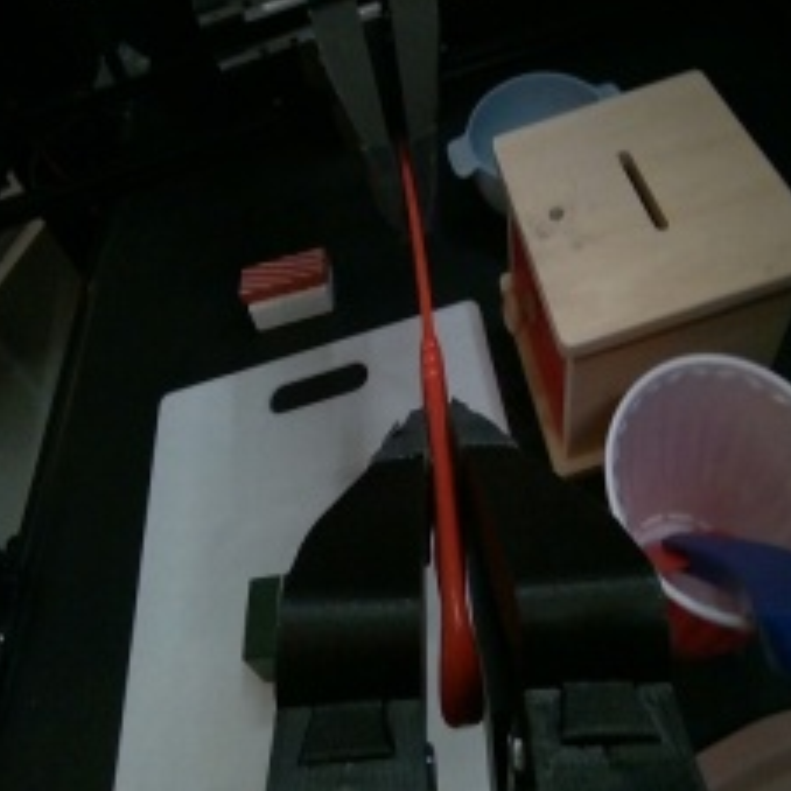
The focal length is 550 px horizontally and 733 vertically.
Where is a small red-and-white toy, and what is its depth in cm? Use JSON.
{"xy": [285, 278], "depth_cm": 46.6}
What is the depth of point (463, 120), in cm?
59.5
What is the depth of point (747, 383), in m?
0.266
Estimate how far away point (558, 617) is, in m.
0.071
